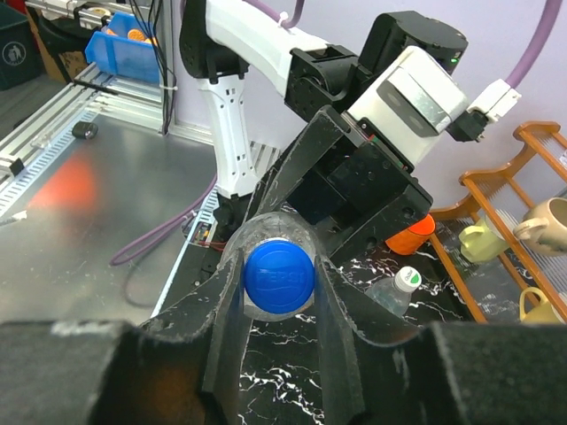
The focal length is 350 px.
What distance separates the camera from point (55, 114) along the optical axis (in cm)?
83.9

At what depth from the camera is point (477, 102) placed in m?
0.184

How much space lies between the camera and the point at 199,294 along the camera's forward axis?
0.320 feet

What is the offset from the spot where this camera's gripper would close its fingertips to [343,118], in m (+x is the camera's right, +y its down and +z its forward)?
(0.038, -0.082, 0.072)

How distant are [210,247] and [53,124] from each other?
1.650ft

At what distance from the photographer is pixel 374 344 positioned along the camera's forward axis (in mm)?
41

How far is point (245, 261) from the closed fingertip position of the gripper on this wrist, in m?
0.016

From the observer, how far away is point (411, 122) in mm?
209

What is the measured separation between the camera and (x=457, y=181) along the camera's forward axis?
89.4 cm

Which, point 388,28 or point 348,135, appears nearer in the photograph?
point 348,135

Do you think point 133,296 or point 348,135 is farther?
point 133,296

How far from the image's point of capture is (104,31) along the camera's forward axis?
980mm

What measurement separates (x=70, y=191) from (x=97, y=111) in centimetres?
27.6

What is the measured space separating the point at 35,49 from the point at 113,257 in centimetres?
204.9

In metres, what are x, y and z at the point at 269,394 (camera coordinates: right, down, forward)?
(-0.028, 0.287, 0.555)

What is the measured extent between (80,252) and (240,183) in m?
0.330

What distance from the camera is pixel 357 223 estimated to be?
24.1 cm

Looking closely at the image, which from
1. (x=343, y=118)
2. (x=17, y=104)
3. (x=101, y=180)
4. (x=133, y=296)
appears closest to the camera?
(x=343, y=118)

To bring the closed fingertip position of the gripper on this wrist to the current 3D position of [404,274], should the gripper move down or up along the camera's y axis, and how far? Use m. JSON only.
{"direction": "down", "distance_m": 0.060}

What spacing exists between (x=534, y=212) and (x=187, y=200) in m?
0.691

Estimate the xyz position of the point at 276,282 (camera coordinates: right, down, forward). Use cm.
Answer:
(-0.4, 2.8, 14.6)

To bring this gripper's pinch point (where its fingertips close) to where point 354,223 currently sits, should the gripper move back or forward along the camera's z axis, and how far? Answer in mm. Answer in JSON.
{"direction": "forward", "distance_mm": 94}

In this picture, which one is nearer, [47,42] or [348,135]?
[348,135]

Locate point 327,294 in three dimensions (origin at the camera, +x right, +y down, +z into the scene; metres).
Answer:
(0.011, 0.022, 0.097)

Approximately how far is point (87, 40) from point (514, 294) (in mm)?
1698

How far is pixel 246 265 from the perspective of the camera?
0.132m

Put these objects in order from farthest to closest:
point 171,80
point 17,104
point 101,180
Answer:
point 17,104 → point 171,80 → point 101,180
